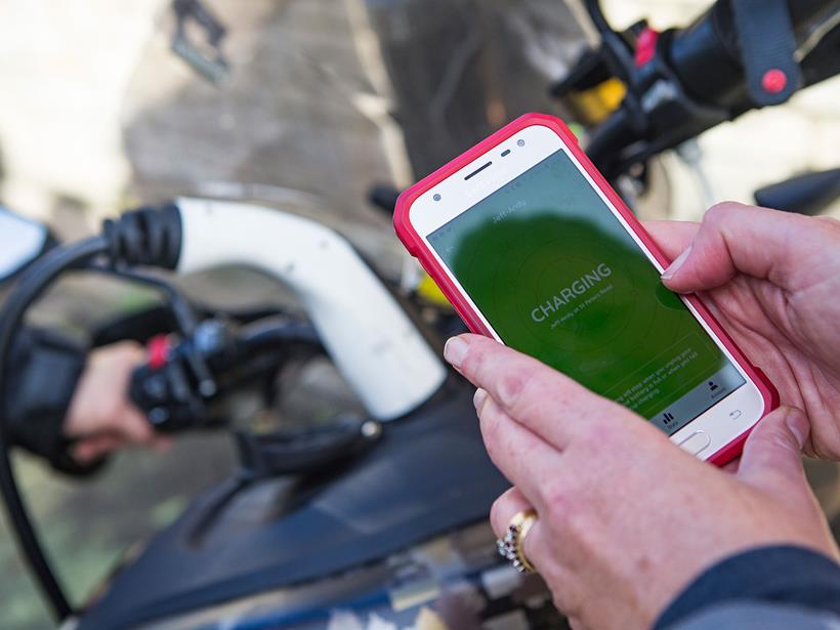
How far does the red phone case seen at (x=618, y=203) sit from the smartphone seen at (x=579, y=286) in cm? Answer: About 3.8 centimetres.
Depth to the gold ring, please. [cm] Answer: About 45.2 centimetres.
Can you tell how far the red phone case is from the camera in cm? Answer: About 51.1 centimetres.
Estimate the camera's range to the smartphone. [cm] Answer: About 50.3 centimetres.
How far is the surface at (x=291, y=263) from where the picture was taken in cm? Answer: About 62.2 centimetres.
How far does the camera sit from the surface at (x=558, y=219) in cm? Answer: About 50.9 centimetres.
Is the surface at (x=424, y=446) farther from the camera than the surface at (x=654, y=242), or is it the other way around? Answer: The surface at (x=424, y=446).
